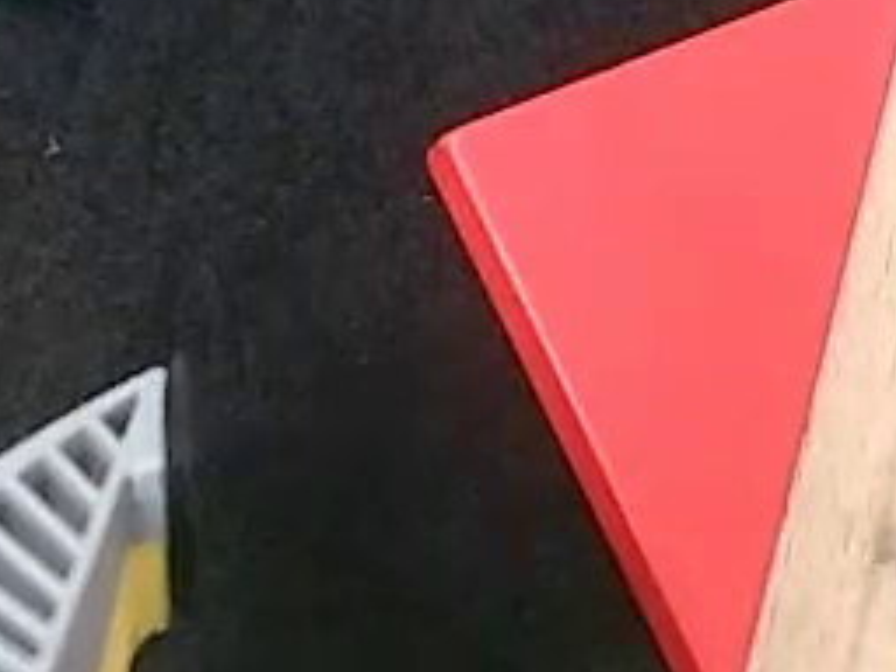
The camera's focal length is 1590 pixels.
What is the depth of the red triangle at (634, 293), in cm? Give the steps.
Real size ≈ 4.0 cm
Edges: (466, 252), (823, 341)
Apparent size = √((823 − 466)² + (341 − 252)²) = 368 px
Distance = focal length × real size / apparent size = 1590 × 4.0 / 368 = 17.3 cm
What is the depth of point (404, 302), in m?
0.18
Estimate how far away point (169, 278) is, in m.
0.18
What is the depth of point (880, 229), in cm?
18.0
